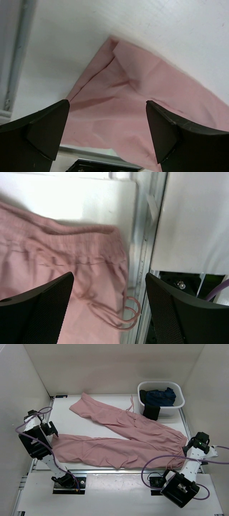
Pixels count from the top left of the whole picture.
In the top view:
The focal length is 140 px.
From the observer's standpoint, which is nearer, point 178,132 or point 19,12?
point 178,132

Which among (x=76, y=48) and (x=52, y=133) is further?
(x=76, y=48)

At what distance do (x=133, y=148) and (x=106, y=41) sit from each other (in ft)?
0.803

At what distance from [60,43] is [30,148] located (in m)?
0.102

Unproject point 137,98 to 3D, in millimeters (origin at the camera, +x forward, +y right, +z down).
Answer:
(212, 39, 18)

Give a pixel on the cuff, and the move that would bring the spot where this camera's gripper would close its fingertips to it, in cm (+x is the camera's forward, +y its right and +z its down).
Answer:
[116, 48], offset (0.4, 1.0, -5.9)

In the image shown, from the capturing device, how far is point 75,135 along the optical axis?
259mm

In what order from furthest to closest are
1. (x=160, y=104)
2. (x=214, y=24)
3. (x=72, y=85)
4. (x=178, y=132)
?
(x=160, y=104) > (x=72, y=85) > (x=214, y=24) > (x=178, y=132)

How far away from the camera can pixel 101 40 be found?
0.479 feet

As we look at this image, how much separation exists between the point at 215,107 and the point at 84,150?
0.275m

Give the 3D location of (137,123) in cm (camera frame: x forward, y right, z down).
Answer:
(25.3, 4.6, 6.4)

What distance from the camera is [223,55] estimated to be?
0.169 meters

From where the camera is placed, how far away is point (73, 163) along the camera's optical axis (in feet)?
1.144

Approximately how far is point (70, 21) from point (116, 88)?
0.100 metres

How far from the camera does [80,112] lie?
215 mm

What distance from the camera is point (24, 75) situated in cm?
16.8

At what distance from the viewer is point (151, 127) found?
0.431 feet

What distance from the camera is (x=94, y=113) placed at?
0.222 metres
